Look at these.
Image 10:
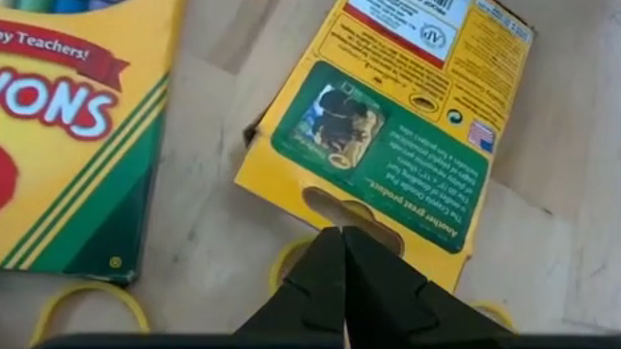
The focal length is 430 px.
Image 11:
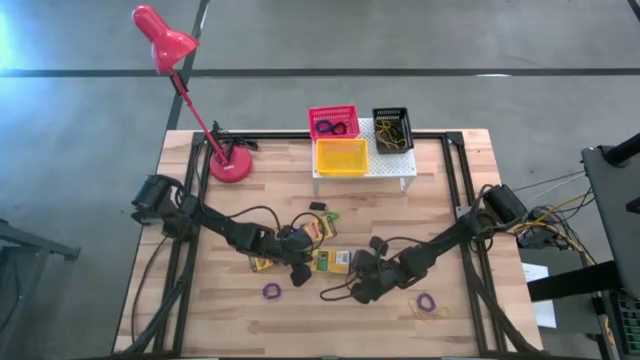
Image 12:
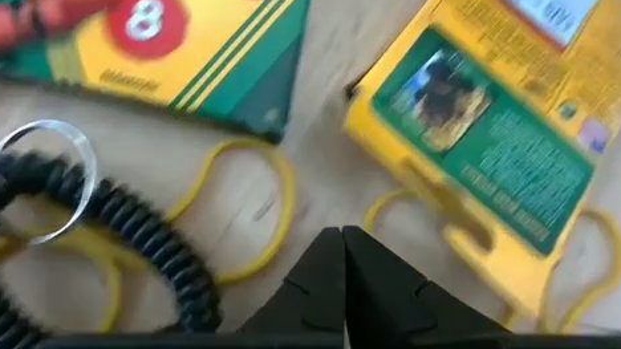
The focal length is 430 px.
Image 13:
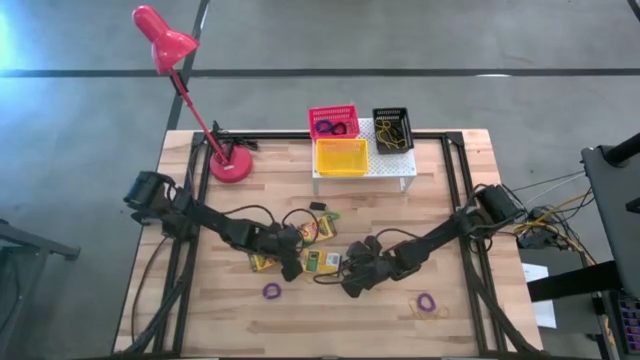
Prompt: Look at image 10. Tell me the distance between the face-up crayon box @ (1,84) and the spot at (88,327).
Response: 59 mm.

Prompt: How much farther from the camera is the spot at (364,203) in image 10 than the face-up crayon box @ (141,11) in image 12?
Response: 25 mm.

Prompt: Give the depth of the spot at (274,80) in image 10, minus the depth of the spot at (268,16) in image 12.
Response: 32 mm.

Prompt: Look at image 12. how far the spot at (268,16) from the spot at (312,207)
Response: 48 mm.

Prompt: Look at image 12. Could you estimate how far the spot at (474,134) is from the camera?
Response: 113 mm.

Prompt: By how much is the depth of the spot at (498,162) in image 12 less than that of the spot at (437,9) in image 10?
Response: 35 mm.

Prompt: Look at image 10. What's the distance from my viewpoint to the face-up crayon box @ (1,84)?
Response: 95 mm.

